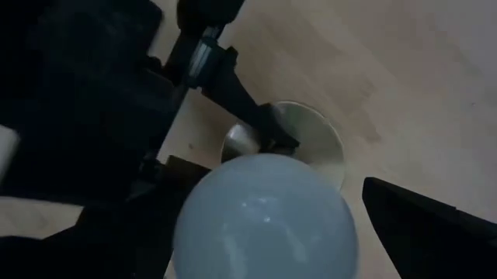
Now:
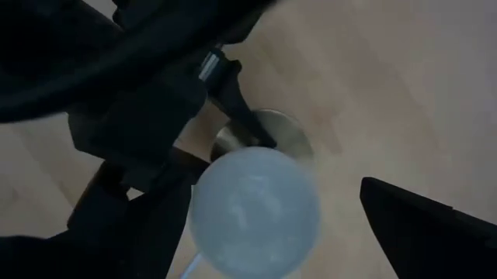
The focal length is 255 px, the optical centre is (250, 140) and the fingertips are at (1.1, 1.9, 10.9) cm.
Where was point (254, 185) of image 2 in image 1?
[261, 208]
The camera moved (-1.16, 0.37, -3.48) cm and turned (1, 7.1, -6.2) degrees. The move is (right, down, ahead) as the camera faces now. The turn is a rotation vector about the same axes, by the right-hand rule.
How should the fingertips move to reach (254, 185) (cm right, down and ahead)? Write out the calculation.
In image 1: (261, 208)
Lens distortion: small
Corrected for the turn = (261, 208) rotated by (-1, -7.1, 6.2) degrees = (222, 212)
Parallax in x = 222 - 254 = -32 px
Pixels from centre = 222 - 250 = -28 px
Depth = (focal length × move right - pixels from centre × move ahead) / parallax = (255 × (-1.16) - (-28) × (-3.48)) / (-32) = (-295.8 - 97.44) / (-32) = -393.24 / (-32) = 12.3 cm
Right of the camera = (x - centre x) × depth / focal length = (254 - 250) × 12.3 / 255 = 0.2 cm
Down from the camera = (y - centre y) × depth / focal length = (185 - 140) × 12.3 / 255 = 2.2 cm
Offset = (right, down, depth) - fingertips = (0.2, 2.2, 12.3) - (1.1, 1.9, 10.9) = (-0.9, 0.3, 1.4) cm
Would the fingertips close on that exact spot? maybe
